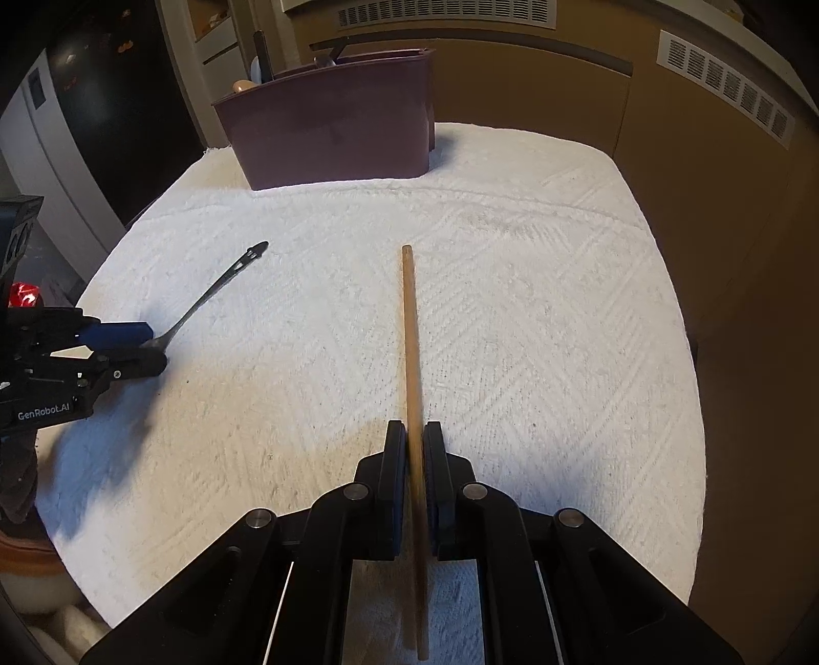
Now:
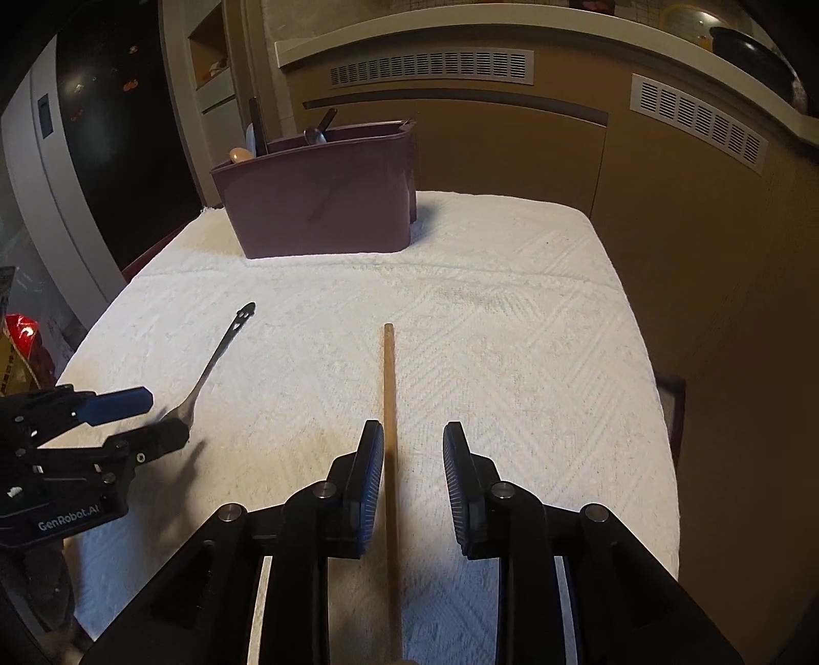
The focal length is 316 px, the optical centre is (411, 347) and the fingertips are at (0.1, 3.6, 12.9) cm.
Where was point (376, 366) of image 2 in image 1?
[393, 291]
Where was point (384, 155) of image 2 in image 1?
[401, 78]
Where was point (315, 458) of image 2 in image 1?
[324, 389]
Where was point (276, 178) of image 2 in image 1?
[283, 105]
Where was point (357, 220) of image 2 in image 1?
[371, 144]
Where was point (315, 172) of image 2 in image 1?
[326, 97]
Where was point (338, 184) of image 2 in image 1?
[351, 107]
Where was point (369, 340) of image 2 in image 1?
[386, 264]
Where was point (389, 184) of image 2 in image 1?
[406, 108]
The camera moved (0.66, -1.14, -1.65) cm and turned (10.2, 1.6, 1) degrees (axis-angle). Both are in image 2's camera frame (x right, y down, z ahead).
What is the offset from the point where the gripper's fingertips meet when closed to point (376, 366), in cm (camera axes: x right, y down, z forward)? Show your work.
Match in image 1: (393, 291)
Lens distortion: small
With the camera's turn undone = (393, 291) rotated by (-10.2, -1.6, -1) degrees = (384, 348)
Disparity in y = 348 - 366 = -18 px
Pixels from centre = 348 - 347 = 1 px
Depth = (focal length * move down - pixels from centre * move ahead) / disparity = (316 * (-1.14) - 1 * (-1.65)) / (-18) = (-360.24 - (-1.65)) / (-18) = -358.59 / (-18) = 19.9 cm
Right of the camera = (x - centre x) * depth / focal length = (376 - 411) * 19.9 / 316 = -2.2 cm
Down from the camera = (y - centre y) * depth / focal length = (366 - 347) * 19.9 / 316 = 1.2 cm
From the fingertips = (right, down, depth) - fingertips = (-2.2, 1.2, 19.9) - (0.1, 3.6, 12.9) = (-2.3, -2.4, 7.0) cm
Between the fingers? no
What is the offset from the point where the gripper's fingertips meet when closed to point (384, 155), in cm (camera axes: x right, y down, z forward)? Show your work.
Match in image 1: (401, 78)
Lens distortion: too large to triangulate
Depth ~ 20.4 cm
Right of the camera ~ -2.0 cm
Down from the camera ~ -14.3 cm
From the fingertips = (right, down, depth) - fingertips = (-2.0, -14.3, 20.4) - (0.1, 3.6, 12.9) = (-2.1, -17.9, 7.5) cm
Between the fingers? no
